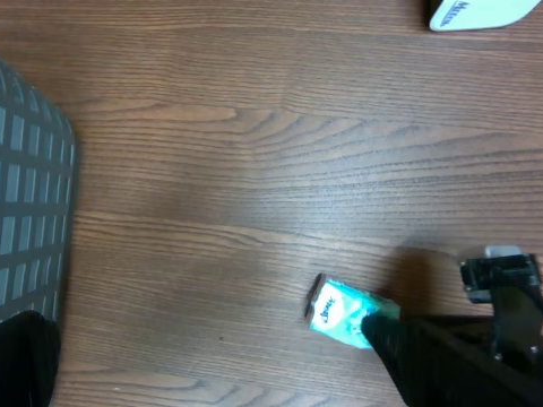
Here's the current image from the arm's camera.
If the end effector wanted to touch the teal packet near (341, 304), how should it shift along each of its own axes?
Right by 0.108 m / down by 0.164 m / forward by 0.197 m
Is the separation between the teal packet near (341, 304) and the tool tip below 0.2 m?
No
